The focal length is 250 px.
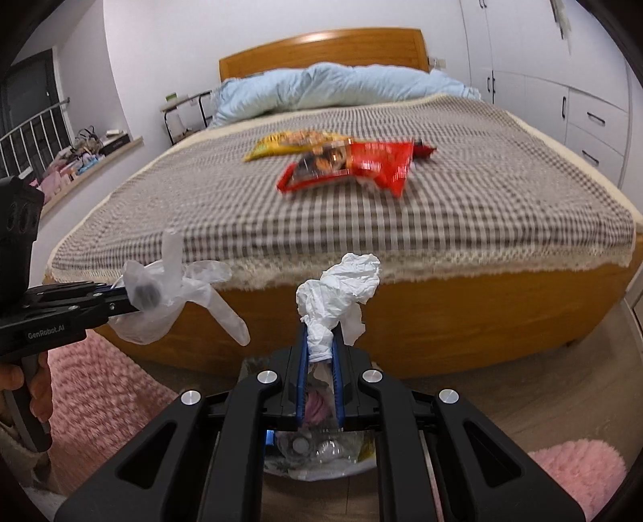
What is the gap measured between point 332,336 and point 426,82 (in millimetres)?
1133

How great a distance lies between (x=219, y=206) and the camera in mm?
310

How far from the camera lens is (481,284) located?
0.249 metres

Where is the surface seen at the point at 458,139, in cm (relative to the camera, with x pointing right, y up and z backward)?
(29.7, 27.0, -42.0)

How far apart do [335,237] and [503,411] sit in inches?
23.39

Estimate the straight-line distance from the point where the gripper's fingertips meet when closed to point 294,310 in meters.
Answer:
0.185

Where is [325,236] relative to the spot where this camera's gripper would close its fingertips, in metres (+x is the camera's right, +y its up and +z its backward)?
(0.004, 0.066, -0.118)

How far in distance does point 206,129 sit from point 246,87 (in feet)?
1.469

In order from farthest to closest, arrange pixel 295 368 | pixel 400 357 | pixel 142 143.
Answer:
pixel 142 143
pixel 400 357
pixel 295 368

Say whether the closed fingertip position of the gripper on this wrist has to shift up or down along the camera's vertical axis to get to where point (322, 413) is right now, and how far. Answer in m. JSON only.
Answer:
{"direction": "down", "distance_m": 0.202}

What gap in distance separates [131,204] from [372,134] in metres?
0.581

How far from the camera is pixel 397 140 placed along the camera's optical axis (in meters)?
0.438

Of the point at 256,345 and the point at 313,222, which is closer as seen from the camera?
the point at 313,222

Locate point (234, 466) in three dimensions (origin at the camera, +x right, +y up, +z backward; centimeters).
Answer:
(-2.0, -4.7, -4.1)

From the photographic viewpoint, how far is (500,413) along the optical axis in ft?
1.300

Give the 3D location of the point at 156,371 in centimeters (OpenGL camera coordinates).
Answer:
(-54.2, -35.0, -63.7)

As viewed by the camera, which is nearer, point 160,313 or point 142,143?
point 160,313

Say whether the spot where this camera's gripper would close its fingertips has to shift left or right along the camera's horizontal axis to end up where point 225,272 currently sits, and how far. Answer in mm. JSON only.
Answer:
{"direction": "left", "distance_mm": 83}

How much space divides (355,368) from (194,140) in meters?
1.389

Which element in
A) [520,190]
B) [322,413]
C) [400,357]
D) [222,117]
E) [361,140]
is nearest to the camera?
[520,190]

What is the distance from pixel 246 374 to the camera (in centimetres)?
41.3

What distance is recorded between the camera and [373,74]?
2.680ft

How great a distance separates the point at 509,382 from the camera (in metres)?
0.442

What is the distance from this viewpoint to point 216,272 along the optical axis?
19.8 centimetres

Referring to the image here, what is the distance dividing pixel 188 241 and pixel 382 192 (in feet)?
0.794

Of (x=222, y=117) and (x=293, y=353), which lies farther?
(x=222, y=117)

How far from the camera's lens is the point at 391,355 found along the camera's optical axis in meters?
0.384
